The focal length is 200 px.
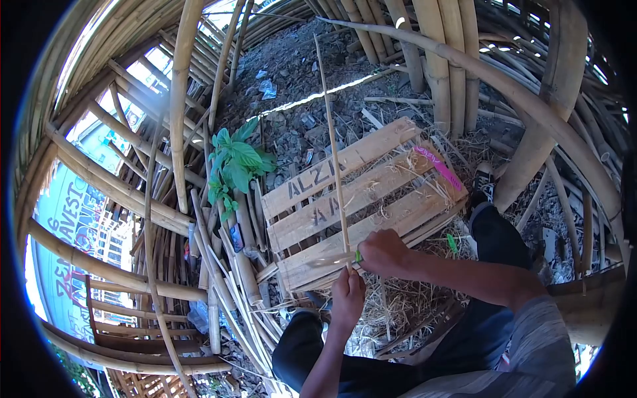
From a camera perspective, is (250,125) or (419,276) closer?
(419,276)

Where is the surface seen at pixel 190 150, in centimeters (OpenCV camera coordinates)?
(-140.3, -47.0, 173.7)

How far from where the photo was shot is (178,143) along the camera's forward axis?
700 mm

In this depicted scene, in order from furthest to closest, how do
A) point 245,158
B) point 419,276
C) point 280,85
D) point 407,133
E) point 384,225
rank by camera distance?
1. point 280,85
2. point 245,158
3. point 407,133
4. point 384,225
5. point 419,276

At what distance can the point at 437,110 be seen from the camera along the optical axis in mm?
757

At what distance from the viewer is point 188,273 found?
50.47 inches

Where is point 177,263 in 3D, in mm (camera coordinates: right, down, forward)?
(-1248, 570, 1311)

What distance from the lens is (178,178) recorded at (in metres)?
0.896

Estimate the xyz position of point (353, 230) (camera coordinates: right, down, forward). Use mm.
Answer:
(74, 93, 545)

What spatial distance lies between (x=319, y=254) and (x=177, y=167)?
83.7cm

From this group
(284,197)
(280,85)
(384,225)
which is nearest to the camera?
(384,225)

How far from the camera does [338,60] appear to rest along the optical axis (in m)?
1.561

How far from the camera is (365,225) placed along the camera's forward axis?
0.539 meters

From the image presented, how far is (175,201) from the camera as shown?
135.4 centimetres

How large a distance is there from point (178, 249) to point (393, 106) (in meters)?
1.960

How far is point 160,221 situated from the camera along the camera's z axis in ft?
3.489

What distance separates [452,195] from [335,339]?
0.454 metres

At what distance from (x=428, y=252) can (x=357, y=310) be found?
21.59 inches

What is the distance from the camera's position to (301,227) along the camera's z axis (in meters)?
0.607

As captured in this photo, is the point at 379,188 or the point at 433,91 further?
the point at 433,91

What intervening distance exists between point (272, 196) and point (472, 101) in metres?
0.998

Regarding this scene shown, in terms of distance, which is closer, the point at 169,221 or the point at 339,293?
the point at 339,293

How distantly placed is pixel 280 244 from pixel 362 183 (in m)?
0.313
